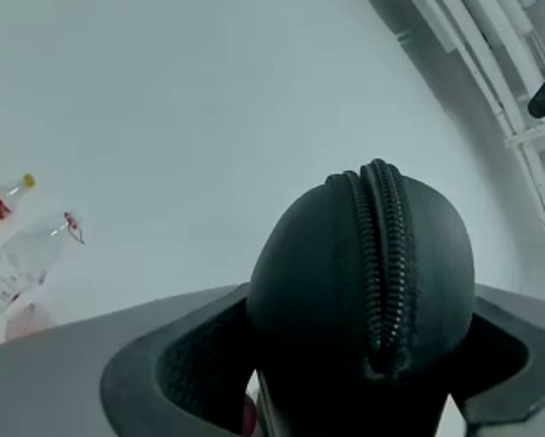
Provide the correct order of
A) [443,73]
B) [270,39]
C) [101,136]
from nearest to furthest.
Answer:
[101,136]
[270,39]
[443,73]

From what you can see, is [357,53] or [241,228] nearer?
[241,228]

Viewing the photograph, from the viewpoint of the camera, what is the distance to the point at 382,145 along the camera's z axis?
975mm

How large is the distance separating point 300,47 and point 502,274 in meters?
1.788

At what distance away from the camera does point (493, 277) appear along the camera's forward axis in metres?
1.247

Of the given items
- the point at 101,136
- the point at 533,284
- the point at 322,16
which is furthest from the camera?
the point at 533,284

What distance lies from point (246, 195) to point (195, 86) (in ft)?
1.122

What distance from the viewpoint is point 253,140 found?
751 mm

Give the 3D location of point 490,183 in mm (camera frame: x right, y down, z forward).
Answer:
(1470, -174, 1398)

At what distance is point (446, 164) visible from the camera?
117.5 cm

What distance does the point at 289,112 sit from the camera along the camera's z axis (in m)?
0.813

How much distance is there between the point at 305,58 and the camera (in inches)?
34.05

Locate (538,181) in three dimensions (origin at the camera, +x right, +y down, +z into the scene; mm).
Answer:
(1639, -138, 1109)

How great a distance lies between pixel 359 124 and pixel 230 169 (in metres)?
0.551

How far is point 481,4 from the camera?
2.514 ft

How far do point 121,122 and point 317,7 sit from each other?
954mm

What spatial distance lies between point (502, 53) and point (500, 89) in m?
0.222

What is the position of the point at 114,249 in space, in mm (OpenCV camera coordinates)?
(-354, 80, 590)

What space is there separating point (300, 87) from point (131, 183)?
0.609m

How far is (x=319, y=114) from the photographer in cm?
86.2

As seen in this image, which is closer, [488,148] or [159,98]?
[159,98]

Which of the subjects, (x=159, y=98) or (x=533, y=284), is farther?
(x=533, y=284)

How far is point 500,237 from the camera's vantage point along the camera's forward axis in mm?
1363
